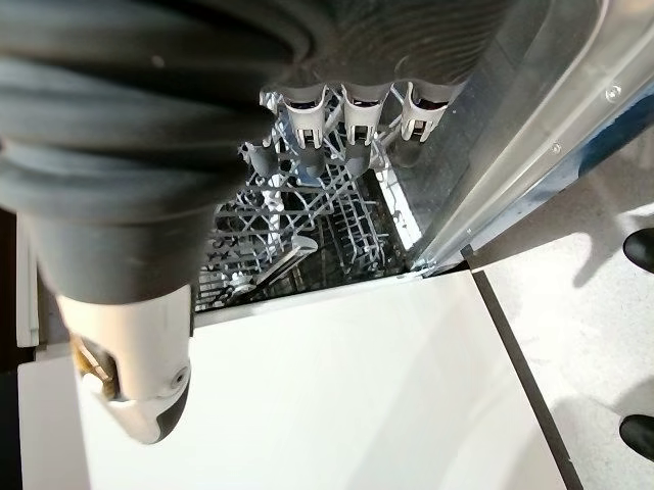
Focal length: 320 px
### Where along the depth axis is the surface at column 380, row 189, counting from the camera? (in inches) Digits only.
25.3

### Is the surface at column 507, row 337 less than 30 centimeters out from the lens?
No.

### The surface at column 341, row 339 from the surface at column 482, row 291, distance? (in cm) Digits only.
36.9

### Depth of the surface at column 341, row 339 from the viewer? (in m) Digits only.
0.448

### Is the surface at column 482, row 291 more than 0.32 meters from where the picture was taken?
Yes.

